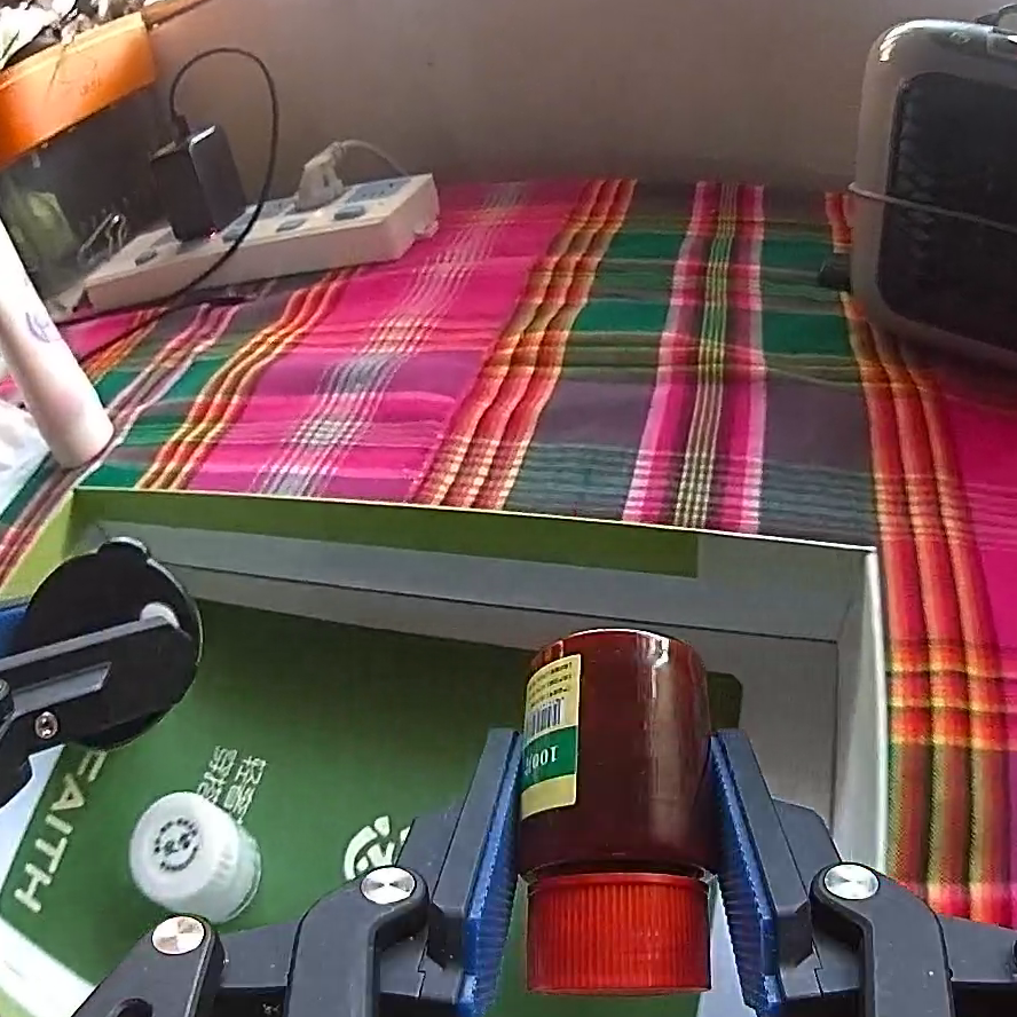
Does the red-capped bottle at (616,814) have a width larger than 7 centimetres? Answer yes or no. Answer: No.
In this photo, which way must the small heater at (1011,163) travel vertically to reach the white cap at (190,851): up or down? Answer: Down.
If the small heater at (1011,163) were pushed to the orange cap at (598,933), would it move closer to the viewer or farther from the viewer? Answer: Closer.
